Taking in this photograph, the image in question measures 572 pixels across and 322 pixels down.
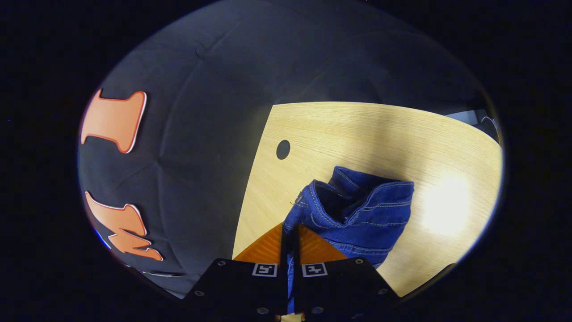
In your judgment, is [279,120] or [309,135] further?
[279,120]

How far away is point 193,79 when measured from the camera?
0.252 meters

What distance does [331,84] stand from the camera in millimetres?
449

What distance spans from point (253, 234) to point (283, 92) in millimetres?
565

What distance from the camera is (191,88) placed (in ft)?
0.859

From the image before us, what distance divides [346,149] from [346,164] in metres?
0.032

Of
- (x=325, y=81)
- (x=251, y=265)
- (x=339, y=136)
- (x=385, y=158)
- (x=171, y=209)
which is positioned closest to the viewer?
(x=251, y=265)

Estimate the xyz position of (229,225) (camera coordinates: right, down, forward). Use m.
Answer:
(-0.238, 0.285, 0.508)

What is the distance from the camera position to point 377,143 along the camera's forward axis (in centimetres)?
20.3

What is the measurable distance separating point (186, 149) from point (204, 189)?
0.158m

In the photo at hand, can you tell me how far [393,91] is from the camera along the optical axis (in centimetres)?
42.7

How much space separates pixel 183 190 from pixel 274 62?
53.2 centimetres

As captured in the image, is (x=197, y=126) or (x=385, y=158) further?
(x=197, y=126)

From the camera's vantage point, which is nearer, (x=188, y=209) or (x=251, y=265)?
(x=251, y=265)

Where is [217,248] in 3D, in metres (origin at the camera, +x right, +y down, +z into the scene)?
(-0.318, 0.437, 0.499)

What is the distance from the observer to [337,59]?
0.358 meters

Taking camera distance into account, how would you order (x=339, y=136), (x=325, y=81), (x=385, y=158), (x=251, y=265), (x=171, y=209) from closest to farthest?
(x=251, y=265), (x=385, y=158), (x=339, y=136), (x=171, y=209), (x=325, y=81)

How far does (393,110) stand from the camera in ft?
0.603

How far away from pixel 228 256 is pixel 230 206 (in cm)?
37.0

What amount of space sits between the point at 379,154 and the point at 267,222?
0.344 meters

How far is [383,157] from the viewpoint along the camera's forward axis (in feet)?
0.633

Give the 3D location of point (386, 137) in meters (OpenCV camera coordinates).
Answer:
(0.163, -0.050, 0.192)

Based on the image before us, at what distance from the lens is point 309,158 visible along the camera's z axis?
0.310 m
